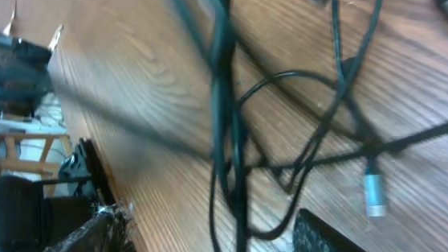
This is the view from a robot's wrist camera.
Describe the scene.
A close-up, tilted view shows dark cables looping in front of a wooden surface, with a metal-tipped connector on the right. Some of the cables are blurred. Beyond the surface's edge on the left is a cluttered background with dark items and a wooden frame.
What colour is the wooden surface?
Brown
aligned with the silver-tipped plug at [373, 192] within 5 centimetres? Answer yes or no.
no
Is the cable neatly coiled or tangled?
The cable is loosely looped and tangled.
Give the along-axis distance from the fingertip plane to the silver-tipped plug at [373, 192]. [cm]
7.4 centimetres
